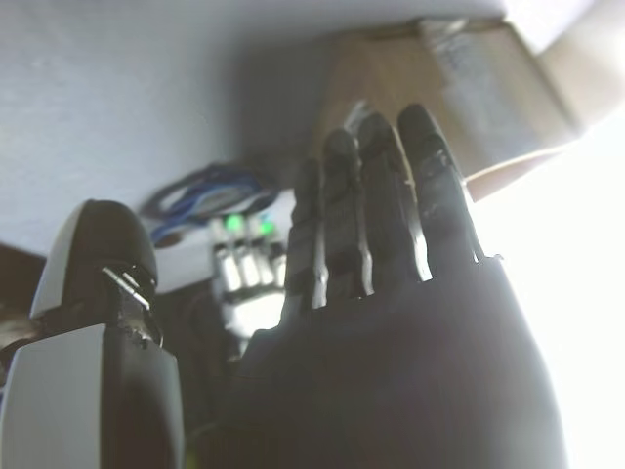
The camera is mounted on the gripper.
**what's the real distance pixel (431,40) to pixel (468,162)**
10.1 centimetres.

**Check whether the distance from the camera to pixel (431,40) exceeds 40 centimetres.**
No.

**distance camera pixel (342,98)**
25.4 centimetres.

